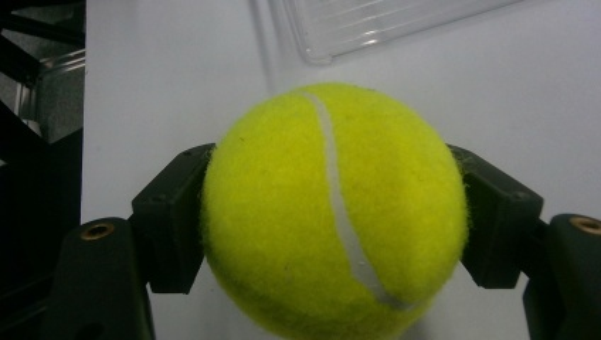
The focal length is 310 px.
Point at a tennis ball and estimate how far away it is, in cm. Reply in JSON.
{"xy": [335, 216], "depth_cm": 6.3}
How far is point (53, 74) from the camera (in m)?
1.148
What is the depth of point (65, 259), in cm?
6.1
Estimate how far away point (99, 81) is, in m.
0.197
